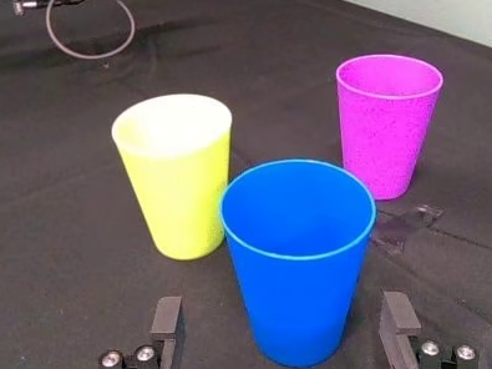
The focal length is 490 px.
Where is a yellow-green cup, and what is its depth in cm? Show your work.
Position in the image: (170, 137)
Edge pixels: (171, 95), (171, 257)
Apparent size = 257 − 95 = 162 px
Real size ≈ 9.5 cm
Distance from the camera = focal length × real size / apparent size = 490 × 9.5 / 162 = 28.7 cm
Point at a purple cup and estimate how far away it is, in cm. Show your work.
Position in the image: (400, 87)
Edge pixels: (389, 55), (389, 198)
Apparent size = 198 − 55 = 143 px
Real size ≈ 9.5 cm
Distance from the camera = focal length × real size / apparent size = 490 × 9.5 / 143 = 32.6 cm
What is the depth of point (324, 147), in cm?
38.7
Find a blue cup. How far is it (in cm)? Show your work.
Position in the image: (298, 216)
Edge pixels: (285, 161), (334, 350)
Apparent size = √((334 − 285)² + (350 − 161)²) = 195 px
Real size ≈ 9.1 cm
Distance from the camera = focal length × real size / apparent size = 490 × 9.1 / 195 = 22.9 cm
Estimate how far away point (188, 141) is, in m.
0.296
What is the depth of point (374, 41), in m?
0.566
